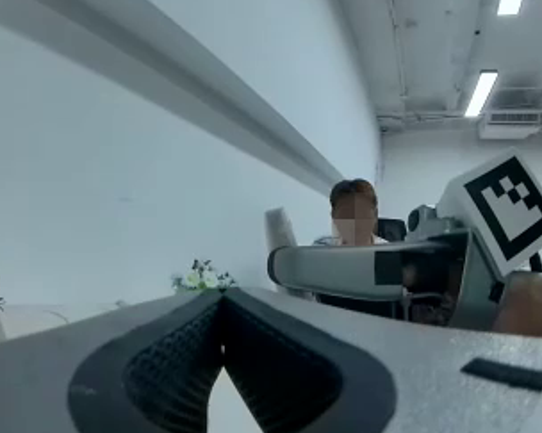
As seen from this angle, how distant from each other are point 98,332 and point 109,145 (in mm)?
639

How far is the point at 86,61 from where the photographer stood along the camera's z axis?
464 millimetres

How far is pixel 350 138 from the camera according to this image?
7.419ft

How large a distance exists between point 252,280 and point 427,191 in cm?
406.5

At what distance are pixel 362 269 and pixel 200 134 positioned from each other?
81.8 cm

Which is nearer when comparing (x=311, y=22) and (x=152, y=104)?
(x=152, y=104)

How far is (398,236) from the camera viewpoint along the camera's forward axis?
1.343 m

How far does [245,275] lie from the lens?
1.243 m

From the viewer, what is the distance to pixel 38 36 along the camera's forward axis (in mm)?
350

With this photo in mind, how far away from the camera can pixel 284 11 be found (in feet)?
3.330

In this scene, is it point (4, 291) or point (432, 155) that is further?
point (432, 155)

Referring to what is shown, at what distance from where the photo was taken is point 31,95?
0.377m

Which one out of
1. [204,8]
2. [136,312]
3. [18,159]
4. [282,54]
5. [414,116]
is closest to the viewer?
[136,312]

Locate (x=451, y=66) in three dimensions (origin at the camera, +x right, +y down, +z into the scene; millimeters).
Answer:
(2384, -1742, 2872)

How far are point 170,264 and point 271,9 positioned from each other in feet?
3.487

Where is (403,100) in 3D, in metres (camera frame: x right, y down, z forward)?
(1.985, -1.583, 3.593)

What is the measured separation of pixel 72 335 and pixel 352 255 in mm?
147

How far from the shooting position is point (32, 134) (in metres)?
0.401

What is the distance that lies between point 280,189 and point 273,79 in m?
0.639

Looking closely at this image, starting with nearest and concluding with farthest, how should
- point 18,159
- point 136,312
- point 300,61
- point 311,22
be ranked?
1. point 136,312
2. point 18,159
3. point 300,61
4. point 311,22

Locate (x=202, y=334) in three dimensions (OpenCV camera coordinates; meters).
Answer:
(-0.024, 0.045, 0.098)

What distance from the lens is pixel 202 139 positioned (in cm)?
87.6

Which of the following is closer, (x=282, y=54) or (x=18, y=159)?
(x=18, y=159)
